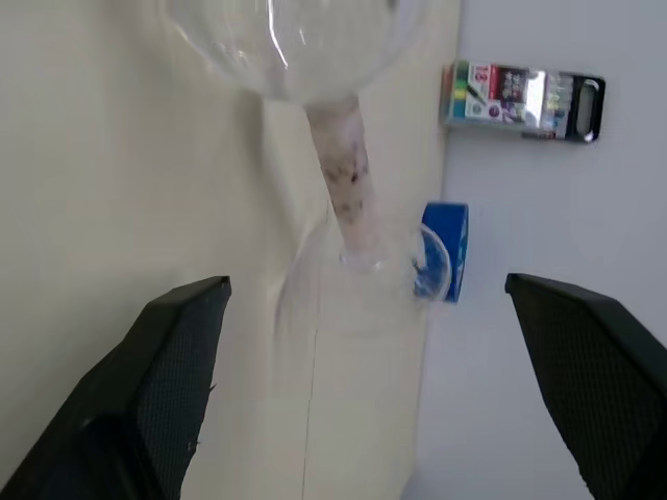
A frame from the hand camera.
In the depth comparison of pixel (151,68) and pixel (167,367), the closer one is pixel (167,367).
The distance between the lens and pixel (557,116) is 0.48 m.
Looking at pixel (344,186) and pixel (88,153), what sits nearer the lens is pixel (88,153).
